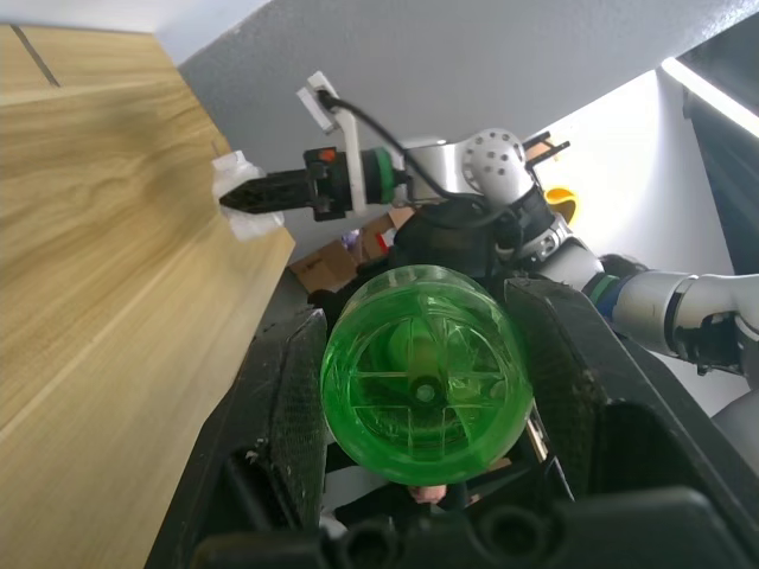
- estimated width of the green liquid bottle: 42 millimeters.
- the green liquid bottle z-depth: 97 millimeters.
